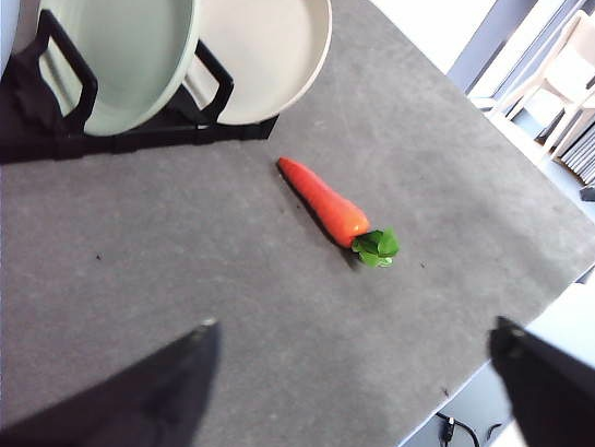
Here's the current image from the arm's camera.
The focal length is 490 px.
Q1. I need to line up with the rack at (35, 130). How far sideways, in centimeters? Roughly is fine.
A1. Roughly 28 cm left.

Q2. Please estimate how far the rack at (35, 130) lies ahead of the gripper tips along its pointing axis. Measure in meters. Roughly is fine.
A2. 0.32 m in the pointing direction.

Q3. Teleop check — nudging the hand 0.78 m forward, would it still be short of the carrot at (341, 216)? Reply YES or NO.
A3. NO

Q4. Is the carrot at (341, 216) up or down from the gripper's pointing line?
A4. You'd move down.

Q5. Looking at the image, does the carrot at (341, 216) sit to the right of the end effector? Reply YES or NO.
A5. NO

